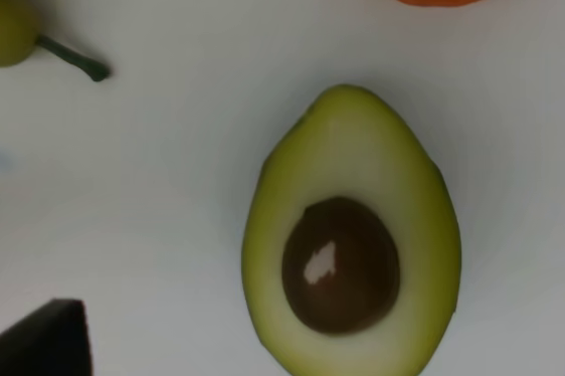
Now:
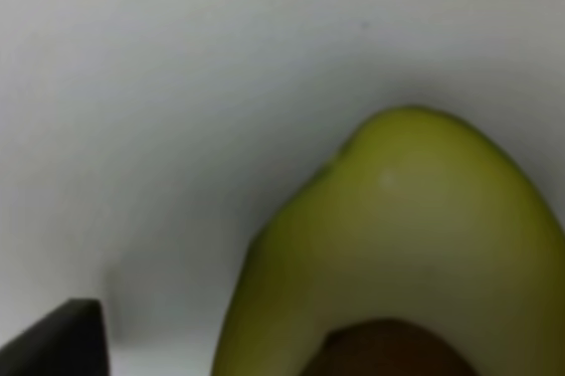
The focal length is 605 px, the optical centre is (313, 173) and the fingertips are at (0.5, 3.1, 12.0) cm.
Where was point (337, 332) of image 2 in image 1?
[310, 207]
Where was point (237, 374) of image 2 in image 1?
[256, 237]
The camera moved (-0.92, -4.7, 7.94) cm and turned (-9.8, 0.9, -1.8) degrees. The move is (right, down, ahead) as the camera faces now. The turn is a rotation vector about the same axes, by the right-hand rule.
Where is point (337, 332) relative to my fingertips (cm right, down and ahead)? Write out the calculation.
In image 1: (310, 207)
Lens distortion: small
Without the rotation = (310, 207) rotated by (9.8, -0.9, 1.8) degrees = (301, 103)
Parallax in y = 103 - 332 = -229 px
Pixels from centre = 103 - 173 = -70 px
Depth = (focal length * move down - pixels from centre * move ahead) / parallax = (605 * (-4.7) - (-70) * 7.94) / (-229) = (-2843.5 - (-555.8)) / (-229) = -2287.7 / (-229) = 10.0 cm
Right of the camera = (x - centre x) * depth / focal length = (337 - 313) * 10.0 / 605 = 0.4 cm
Down from the camera = (y - centre y) * depth / focal length = (332 - 173) * 10.0 / 605 = 2.6 cm
From the fingertips = (right, down, depth) - fingertips = (0.4, 2.6, 10.0) - (0.5, 3.1, 12.0) = (-0.1, -0.5, -2.0) cm
If I closed now, would that point be between the fingertips? maybe
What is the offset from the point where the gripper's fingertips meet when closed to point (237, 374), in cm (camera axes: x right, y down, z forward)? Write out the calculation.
In image 1: (256, 237)
Lens distortion: small
Without the rotation = (256, 237) rotated by (9.8, -0.9, 1.8) degrees = (246, 131)
Parallax in y = 131 - 374 = -243 px
Pixels from centre = 131 - 173 = -42 px
Depth = (focal length * move down - pixels from centre * move ahead) / parallax = (605 * (-4.7) - (-42) * 7.94) / (-243) = (-2843.5 - (-333.48)) / (-243) = -2510.02 / (-243) = 10.3 cm
Right of the camera = (x - centre x) * depth / focal length = (237 - 313) * 10.3 / 605 = -1.3 cm
Down from the camera = (y - centre y) * depth / focal length = (374 - 173) * 10.3 / 605 = 3.4 cm
From the fingertips = (right, down, depth) - fingertips = (-1.3, 3.4, 10.3) - (0.5, 3.1, 12.0) = (-1.8, 0.3, -1.7) cm
If I closed now, would that point be between the fingertips? yes
